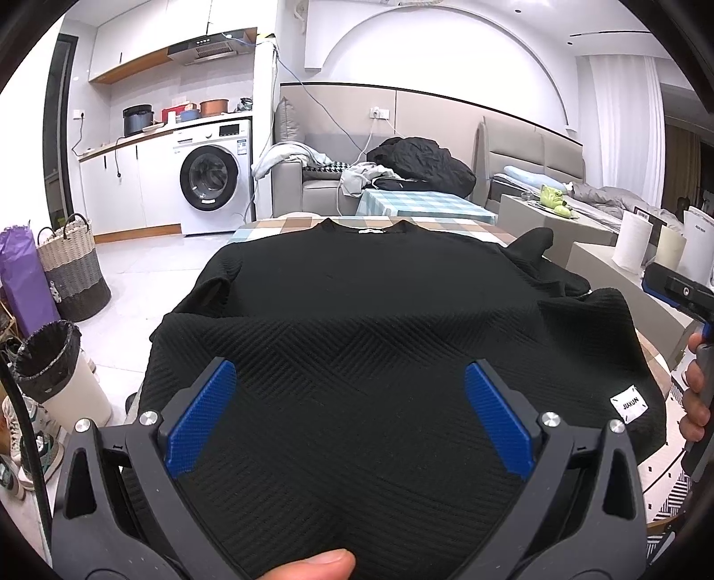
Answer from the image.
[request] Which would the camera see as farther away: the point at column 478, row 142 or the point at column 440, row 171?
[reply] The point at column 478, row 142
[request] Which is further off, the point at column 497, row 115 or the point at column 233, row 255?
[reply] The point at column 497, row 115
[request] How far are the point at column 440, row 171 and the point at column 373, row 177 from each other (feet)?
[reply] 2.1 feet
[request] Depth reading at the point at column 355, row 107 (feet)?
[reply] 8.5 feet
